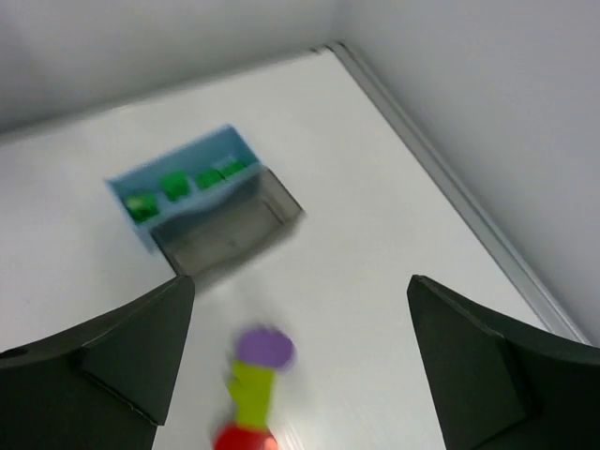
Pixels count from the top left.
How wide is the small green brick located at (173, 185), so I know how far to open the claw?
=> approximately 31 millimetres
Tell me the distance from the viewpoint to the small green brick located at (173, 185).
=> approximately 460 millimetres
